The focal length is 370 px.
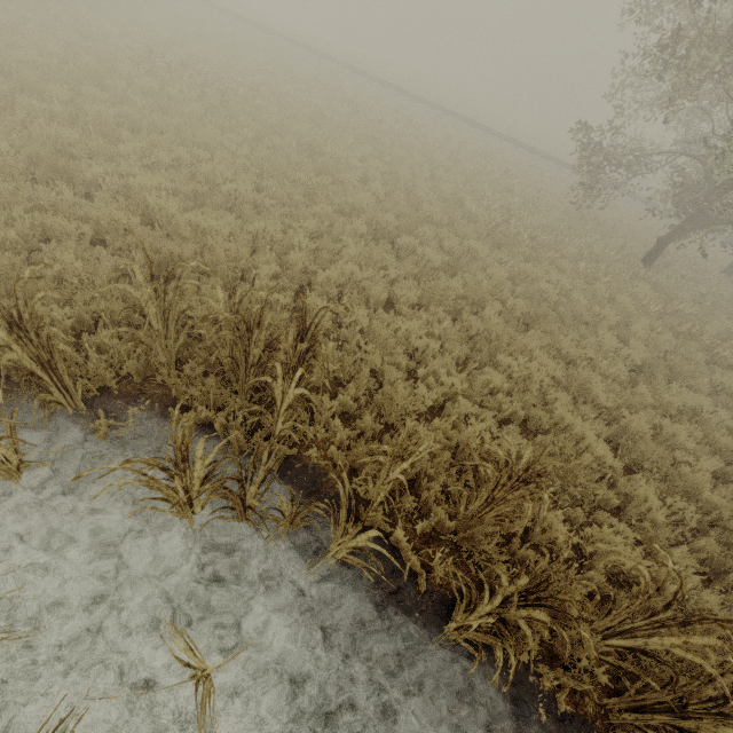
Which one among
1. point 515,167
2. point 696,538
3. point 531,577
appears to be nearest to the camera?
point 531,577

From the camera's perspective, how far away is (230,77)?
49.7ft

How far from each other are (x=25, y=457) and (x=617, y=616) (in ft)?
19.5

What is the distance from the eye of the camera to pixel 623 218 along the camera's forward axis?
2053cm

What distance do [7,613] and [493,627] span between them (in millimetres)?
4030

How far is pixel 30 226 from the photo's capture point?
5582 millimetres

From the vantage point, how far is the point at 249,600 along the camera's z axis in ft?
11.5

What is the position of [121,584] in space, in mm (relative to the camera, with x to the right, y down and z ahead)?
(-2237, 1996, 3354)

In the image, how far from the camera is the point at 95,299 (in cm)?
493

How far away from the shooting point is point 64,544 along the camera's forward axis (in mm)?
3420

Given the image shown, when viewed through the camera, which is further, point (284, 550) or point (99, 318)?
point (99, 318)

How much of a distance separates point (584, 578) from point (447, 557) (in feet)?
5.70

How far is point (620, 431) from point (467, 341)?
3.11 meters

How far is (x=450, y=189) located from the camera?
45.1ft

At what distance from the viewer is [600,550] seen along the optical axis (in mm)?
4402

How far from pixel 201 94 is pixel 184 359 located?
11.6 metres

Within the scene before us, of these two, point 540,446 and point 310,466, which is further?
point 540,446

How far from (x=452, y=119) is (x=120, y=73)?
20.5 m

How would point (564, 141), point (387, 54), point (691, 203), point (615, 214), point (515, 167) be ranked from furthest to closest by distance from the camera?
point (387, 54), point (564, 141), point (515, 167), point (615, 214), point (691, 203)

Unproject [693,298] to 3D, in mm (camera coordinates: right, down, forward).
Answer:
(11947, -2490, 13391)
